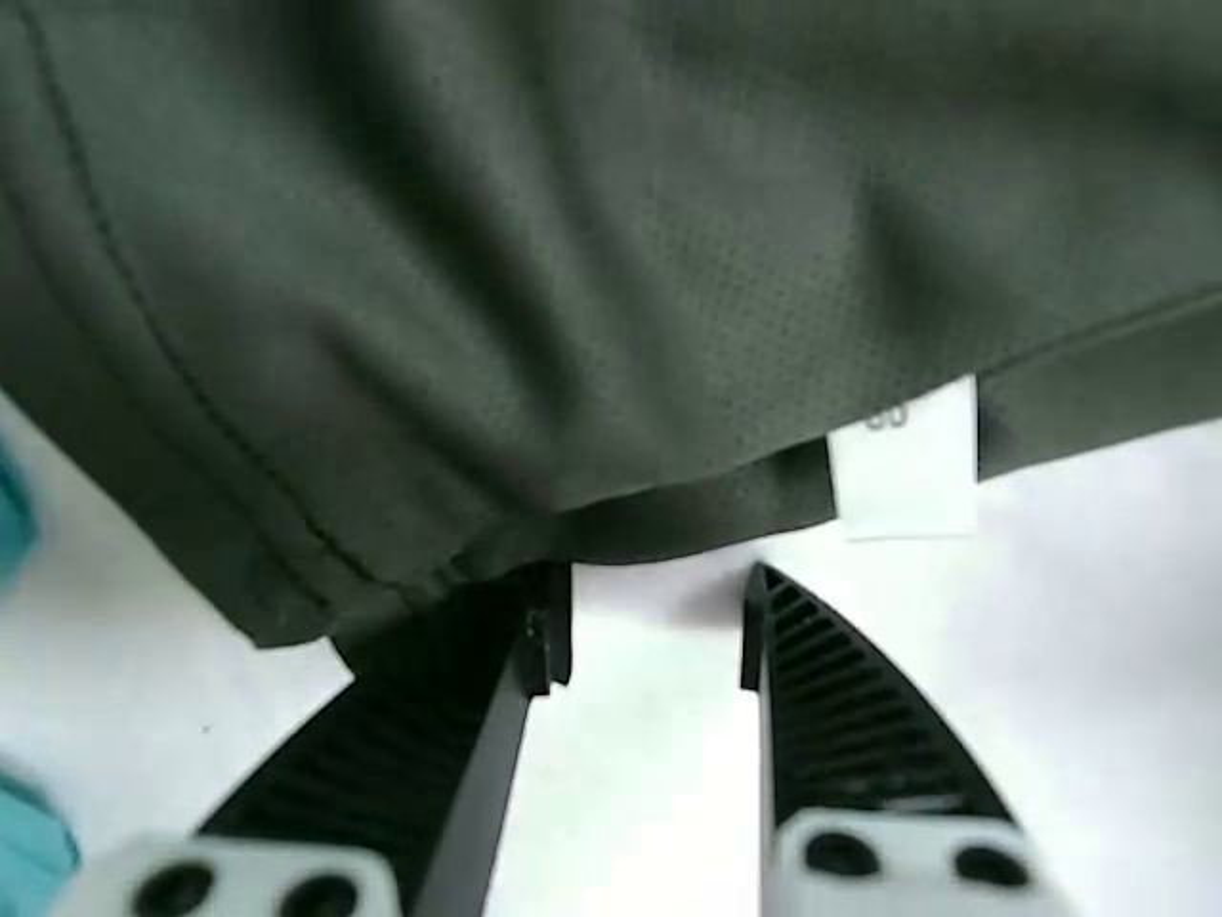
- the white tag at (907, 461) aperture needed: 18 millimeters
